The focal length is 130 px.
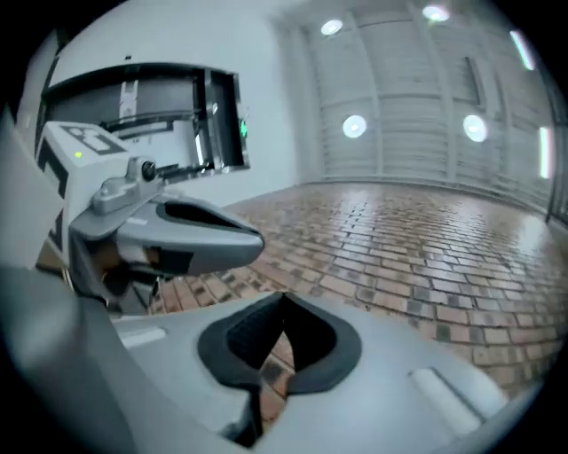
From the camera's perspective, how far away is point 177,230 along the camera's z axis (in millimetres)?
70

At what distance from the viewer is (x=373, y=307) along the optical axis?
0.299m

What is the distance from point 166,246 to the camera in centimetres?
6.0
